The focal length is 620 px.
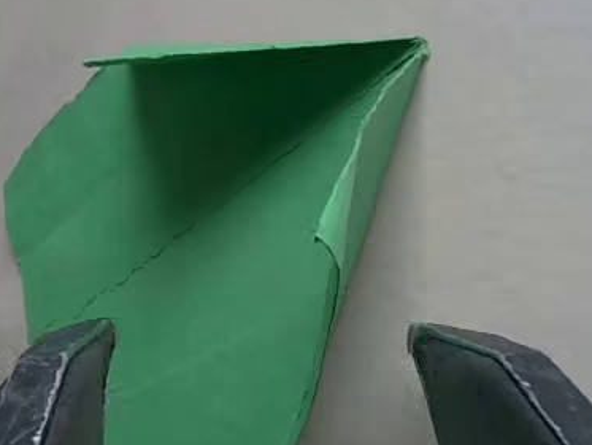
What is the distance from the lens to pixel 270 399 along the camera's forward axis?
0.403 feet

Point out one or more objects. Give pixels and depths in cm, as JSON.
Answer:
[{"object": "paper", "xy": [192, 236], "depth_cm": 15.6}]

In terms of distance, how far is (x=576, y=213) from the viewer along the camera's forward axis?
0.354 feet

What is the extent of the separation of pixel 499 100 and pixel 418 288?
0.038 metres

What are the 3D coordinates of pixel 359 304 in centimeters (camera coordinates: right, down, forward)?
(1.2, 1.6, 12.2)

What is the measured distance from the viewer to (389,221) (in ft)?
0.410

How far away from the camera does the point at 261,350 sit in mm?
127

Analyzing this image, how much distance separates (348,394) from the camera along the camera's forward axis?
0.384 ft

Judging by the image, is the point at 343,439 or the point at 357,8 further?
the point at 357,8

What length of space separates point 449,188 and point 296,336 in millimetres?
41

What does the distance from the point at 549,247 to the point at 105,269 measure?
0.114 metres

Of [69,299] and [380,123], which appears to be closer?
[380,123]

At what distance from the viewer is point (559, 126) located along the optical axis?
11.4cm

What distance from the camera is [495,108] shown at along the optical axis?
0.122 metres

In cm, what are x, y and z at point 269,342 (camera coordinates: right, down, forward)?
(-0.6, 2.5, 12.7)

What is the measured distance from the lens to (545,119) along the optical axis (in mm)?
116

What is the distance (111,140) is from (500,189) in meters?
0.116

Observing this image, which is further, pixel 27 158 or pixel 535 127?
pixel 27 158
